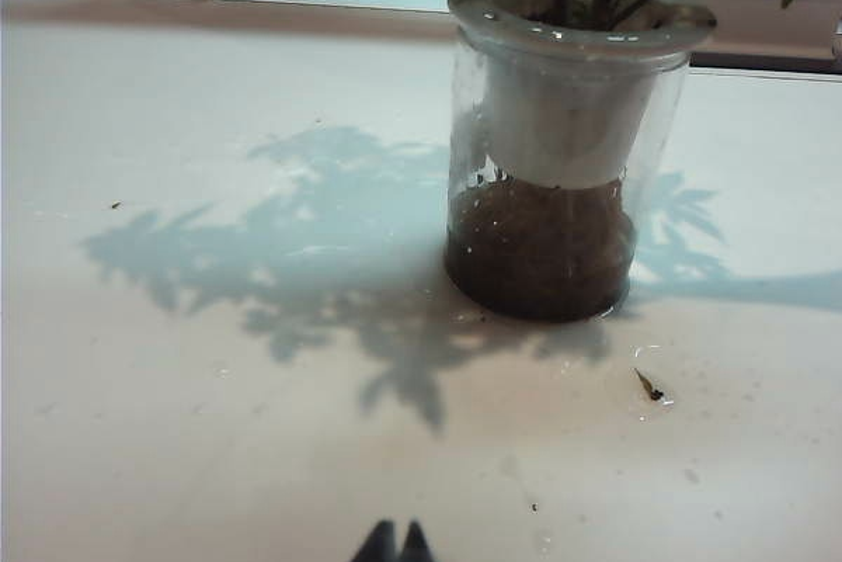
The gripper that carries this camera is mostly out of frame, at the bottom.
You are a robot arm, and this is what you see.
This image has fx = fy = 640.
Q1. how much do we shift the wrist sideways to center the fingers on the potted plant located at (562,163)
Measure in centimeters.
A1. 5.1 cm to the right

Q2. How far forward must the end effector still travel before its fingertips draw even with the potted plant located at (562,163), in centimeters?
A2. 20.1 cm

